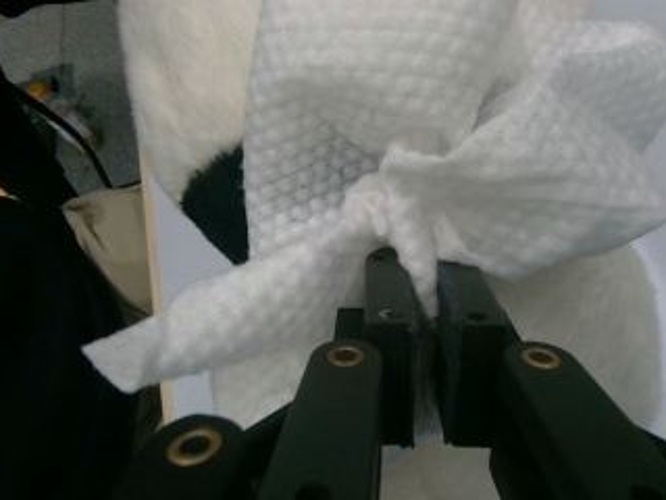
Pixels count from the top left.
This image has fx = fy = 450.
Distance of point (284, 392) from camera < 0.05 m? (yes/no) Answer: no
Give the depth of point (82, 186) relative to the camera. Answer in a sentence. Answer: The z-distance from the camera to point (82, 186) is 1.172 m.
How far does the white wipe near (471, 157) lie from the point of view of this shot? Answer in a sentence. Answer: The camera depth at the white wipe near (471, 157) is 0.090 m.
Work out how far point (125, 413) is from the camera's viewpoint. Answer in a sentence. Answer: Relative to the camera, point (125, 413) sits at a depth of 0.322 m.
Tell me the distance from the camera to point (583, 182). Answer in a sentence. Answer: As far as I can tell, point (583, 182) is 0.088 m from the camera.
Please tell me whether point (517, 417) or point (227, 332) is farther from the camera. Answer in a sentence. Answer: Of point (517, 417) and point (227, 332), the one sitting further away is point (227, 332).
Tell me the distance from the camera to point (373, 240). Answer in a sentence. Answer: The camera sees point (373, 240) at a depth of 0.112 m.
